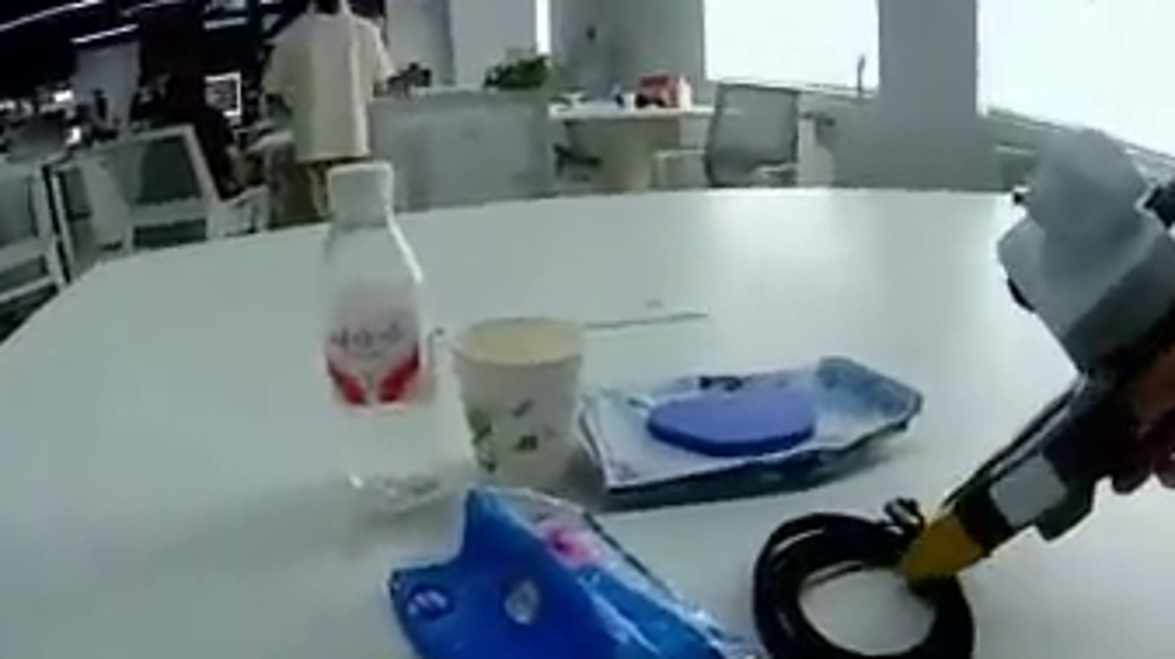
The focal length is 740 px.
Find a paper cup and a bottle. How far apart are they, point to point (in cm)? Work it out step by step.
Paper cup: at (521, 364), depth ≈ 35.0 cm
Bottle: at (381, 360), depth ≈ 34.6 cm
Offset across the image ≈ 6.6 cm
Depth offset = 35.0 − 34.6 = 0.4 cm
Straight-line distance = √(offset across the image² + depth offset²) = √(6.6² + 0.4²) = 6.6 cm
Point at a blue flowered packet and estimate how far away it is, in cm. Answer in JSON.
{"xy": [549, 639], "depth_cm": 27.4}
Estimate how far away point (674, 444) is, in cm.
41.6
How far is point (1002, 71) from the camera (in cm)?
211.7
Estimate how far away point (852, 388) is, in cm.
44.1
